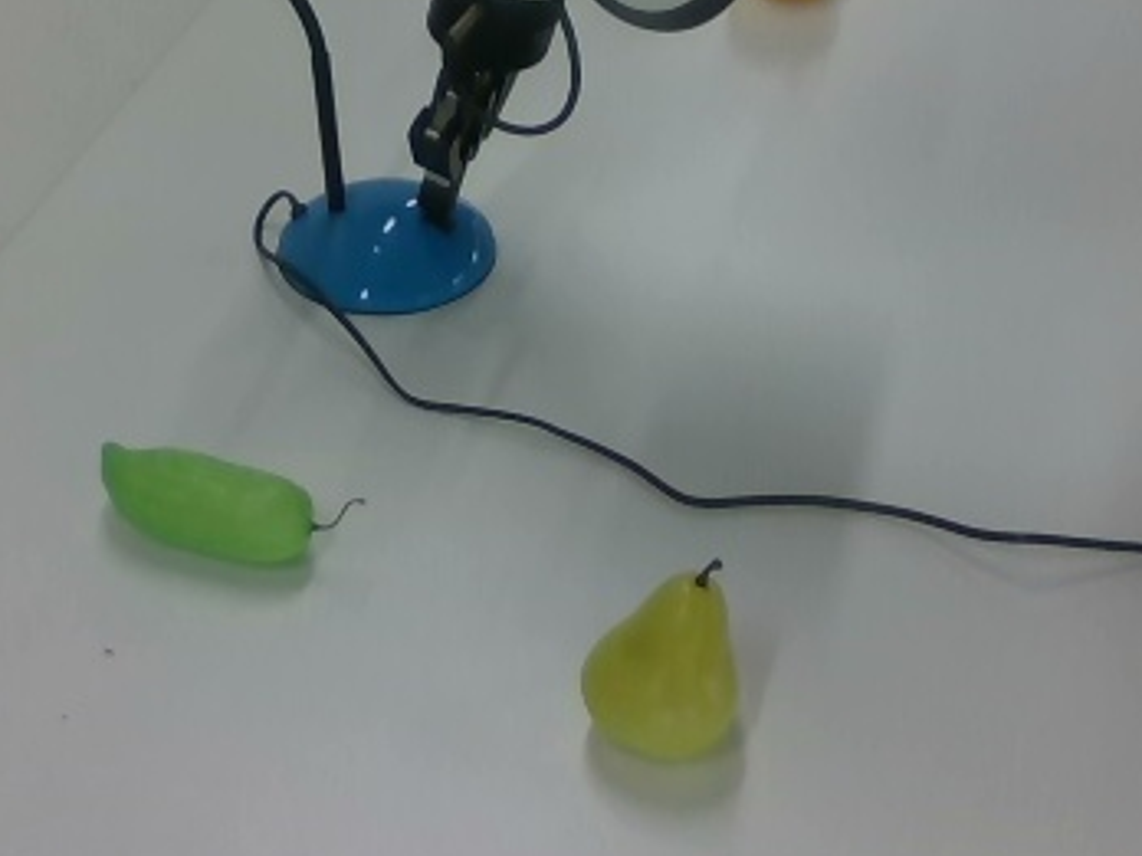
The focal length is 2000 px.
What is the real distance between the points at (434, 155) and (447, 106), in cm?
3.0
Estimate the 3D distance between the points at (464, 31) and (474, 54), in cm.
1.4
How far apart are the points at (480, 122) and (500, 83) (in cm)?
2.9
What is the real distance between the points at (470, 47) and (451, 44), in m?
0.01
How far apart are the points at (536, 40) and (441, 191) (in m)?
0.13
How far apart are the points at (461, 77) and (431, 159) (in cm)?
5.4
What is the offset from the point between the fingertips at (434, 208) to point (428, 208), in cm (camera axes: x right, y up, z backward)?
-0.4, -0.1, 1.4
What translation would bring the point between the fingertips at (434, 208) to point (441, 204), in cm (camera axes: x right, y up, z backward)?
0.3, 0.1, 2.0
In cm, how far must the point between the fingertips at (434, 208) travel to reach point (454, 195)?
2.2
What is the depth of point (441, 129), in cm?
114.6
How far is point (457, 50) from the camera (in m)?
1.13
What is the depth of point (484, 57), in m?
1.13
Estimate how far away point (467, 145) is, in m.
1.19
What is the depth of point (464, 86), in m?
1.14
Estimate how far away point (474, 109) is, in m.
1.17
